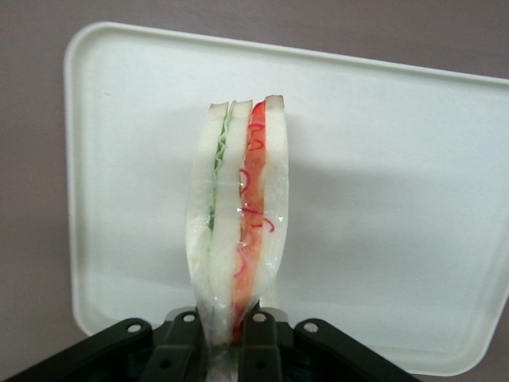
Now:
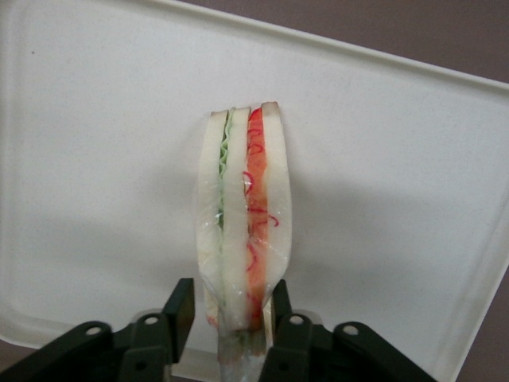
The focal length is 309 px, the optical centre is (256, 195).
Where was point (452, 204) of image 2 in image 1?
[478, 189]
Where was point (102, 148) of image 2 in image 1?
[172, 170]
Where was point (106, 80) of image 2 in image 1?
[172, 111]
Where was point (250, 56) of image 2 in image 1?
[296, 78]
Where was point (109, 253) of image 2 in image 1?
[182, 259]
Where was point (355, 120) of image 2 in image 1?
[390, 125]
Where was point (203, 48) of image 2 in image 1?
[255, 75]
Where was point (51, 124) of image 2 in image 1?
[126, 153]
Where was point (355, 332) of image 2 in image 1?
on the gripper
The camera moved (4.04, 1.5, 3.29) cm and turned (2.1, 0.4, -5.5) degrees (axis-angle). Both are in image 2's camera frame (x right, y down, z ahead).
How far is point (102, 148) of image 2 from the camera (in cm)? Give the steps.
Match in image 1: (172, 170)
Lens distortion: small
Corrected for the turn = (172, 170) rotated by (-2.1, -0.4, 5.5) degrees = (172, 173)
Disparity in x = 172 − 102 = 70 px
Pixels from centre = 172 − 256 = -84 px
Depth = (focal length × move right − pixels from centre × move ahead) / disparity = (309 × 4.04 − (-84) × 3.29) / 70 = (1248.36 − (-276.36)) / 70 = 1524.72 / 70 = 21.8 cm
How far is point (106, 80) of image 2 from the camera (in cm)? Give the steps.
Match in image 1: (172, 111)
Lens distortion: small
Corrected for the turn = (172, 111) rotated by (-2.1, -0.4, 5.5) degrees = (178, 115)
Disparity in x = 178 − 106 = 72 px
Pixels from centre = 178 − 256 = -78 px
Depth = (focal length × move right − pixels from centre × move ahead) / disparity = (309 × 4.04 − (-78) × 3.29) / 72 = (1248.36 − (-256.62)) / 72 = 1504.98 / 72 = 20.9 cm
